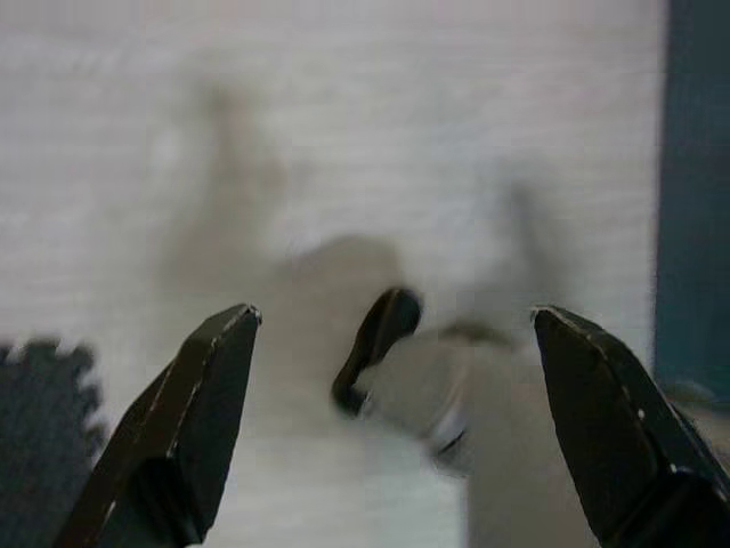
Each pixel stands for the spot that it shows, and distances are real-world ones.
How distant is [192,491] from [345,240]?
0.540 meters

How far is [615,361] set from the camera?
0.081 m

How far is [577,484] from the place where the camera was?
0.087 meters

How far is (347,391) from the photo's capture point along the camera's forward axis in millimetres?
577

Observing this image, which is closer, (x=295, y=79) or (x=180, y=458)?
(x=180, y=458)

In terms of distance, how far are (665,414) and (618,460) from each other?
1.1cm

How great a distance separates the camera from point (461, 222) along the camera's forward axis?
0.650 metres

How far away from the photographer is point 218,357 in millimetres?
84

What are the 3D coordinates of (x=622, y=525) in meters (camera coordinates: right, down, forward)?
(0.041, 0.041, 0.074)

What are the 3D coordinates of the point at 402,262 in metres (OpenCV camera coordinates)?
(0.047, -0.014, 0.626)

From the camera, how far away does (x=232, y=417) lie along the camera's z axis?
92 mm

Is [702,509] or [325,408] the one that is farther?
[325,408]

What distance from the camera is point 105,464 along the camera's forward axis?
0.217ft

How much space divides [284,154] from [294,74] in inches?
4.06

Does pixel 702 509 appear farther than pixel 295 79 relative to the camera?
No

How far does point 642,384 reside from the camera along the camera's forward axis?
78 mm

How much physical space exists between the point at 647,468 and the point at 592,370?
0.020 meters

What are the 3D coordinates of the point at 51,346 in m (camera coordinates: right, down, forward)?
(-0.375, 0.089, 0.546)

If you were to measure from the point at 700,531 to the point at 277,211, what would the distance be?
557 millimetres

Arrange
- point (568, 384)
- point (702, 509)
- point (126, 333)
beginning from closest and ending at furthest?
point (702, 509)
point (568, 384)
point (126, 333)

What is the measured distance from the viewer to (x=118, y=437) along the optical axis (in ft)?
0.229

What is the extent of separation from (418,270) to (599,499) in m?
0.555

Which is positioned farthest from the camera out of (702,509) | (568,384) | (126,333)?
(126,333)
